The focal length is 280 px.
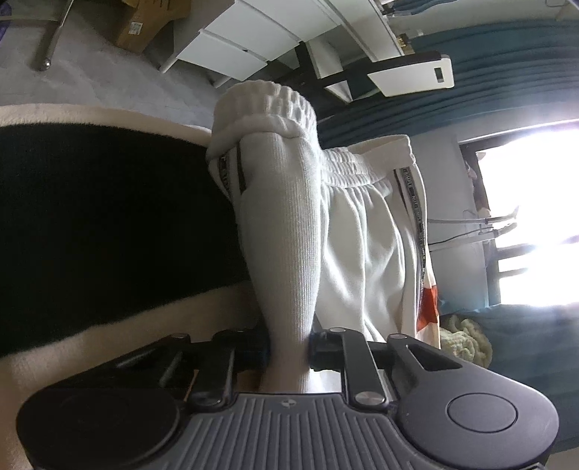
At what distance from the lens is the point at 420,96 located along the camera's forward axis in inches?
59.50

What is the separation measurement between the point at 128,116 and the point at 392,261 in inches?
12.22

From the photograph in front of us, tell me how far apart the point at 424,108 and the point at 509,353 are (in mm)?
1697

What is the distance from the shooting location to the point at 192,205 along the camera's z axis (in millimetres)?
145

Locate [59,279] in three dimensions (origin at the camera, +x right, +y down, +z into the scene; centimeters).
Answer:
(-9.1, 1.6, 8.0)

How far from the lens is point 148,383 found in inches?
2.38

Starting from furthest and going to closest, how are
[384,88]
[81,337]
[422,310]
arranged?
1. [384,88]
2. [422,310]
3. [81,337]

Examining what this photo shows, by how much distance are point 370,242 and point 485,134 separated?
180.3 centimetres

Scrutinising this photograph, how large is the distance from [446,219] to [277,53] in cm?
133.2

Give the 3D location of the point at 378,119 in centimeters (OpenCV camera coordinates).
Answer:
(59.6, -78.4, 169.0)

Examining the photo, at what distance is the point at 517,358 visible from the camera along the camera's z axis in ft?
3.933

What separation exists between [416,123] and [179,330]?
1885 millimetres

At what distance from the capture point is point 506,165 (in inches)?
56.30

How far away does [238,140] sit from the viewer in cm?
12.9

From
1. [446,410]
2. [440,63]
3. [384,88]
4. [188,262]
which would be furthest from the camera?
[384,88]

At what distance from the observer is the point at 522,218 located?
139.3 centimetres

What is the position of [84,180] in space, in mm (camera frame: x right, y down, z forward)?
(-90, -26, 97)

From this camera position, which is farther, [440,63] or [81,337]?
[440,63]

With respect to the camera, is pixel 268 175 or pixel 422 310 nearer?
pixel 268 175

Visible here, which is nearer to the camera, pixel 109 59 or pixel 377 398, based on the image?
pixel 377 398

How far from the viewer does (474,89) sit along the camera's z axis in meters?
1.327

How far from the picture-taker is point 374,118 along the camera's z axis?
170.0 centimetres

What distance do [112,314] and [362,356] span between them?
0.101 m
